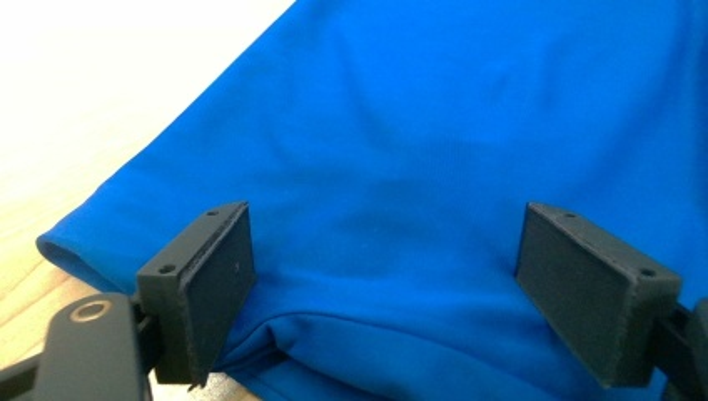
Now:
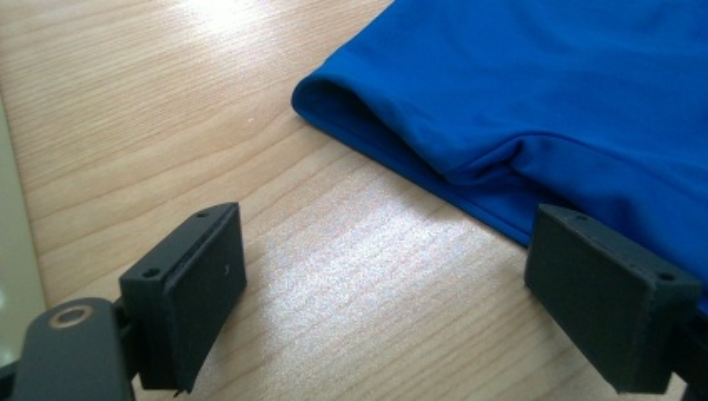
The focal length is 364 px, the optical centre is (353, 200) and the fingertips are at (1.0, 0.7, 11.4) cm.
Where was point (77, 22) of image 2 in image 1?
out of view
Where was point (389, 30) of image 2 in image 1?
[190, 133]
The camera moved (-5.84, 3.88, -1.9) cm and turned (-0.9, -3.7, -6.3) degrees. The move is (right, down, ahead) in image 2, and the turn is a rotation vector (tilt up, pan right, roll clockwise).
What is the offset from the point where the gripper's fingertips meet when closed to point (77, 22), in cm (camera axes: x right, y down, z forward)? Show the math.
Match in image 1: out of view, so can't triangulate
Depth ≈ 15.8 cm
Right of the camera = (x − centre x) × depth ÷ focal length = (77 − 353) × 15.8 ÷ 364 = -12.0 cm
Down from the camera = (y − centre y) × depth ÷ focal length = (22 − 200) × 15.8 ÷ 364 = -7.7 cm
From the fingertips = (right, down, depth) − fingertips = (-12.0, -7.7, 15.8) − (1.0, 0.7, 11.4) = (-13.0, -8.4, 4.4) cm
Would the fingertips close on that exact spot? no
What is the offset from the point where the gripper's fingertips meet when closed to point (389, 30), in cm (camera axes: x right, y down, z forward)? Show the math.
Match in image 1: (190, 133)
Lens distortion: small
Corrected for the turn = (190, 133) rotated by (0.9, 3.7, 6.3) degrees = (225, 113)
Parallax in x = 225 − 389 = -164 px
Pixels from centre = 225 − 353 = -128 px
Depth = (focal length × move right − pixels from centre × move ahead) ÷ parallax = (364 × (-5.84) − (-128) × (-1.9)) ÷ (-164) = (-2125.76 − 243.2) ÷ (-164) = -2368.96 ÷ (-164) = 14.4 cm
Right of the camera = (x − centre x) × depth ÷ focal length = (389 − 353) × 14.4 ÷ 364 = 1.4 cm
Down from the camera = (y − centre y) × depth ÷ focal length = (30 − 200) × 14.4 ÷ 364 = -6.7 cm
From the fingertips = (right, down, depth) − fingertips = (1.4, -6.7, 14.4) − (1.0, 0.7, 11.4) = (0.4, -7.4, 3.0) cm
Would the fingertips close on that exact spot? no
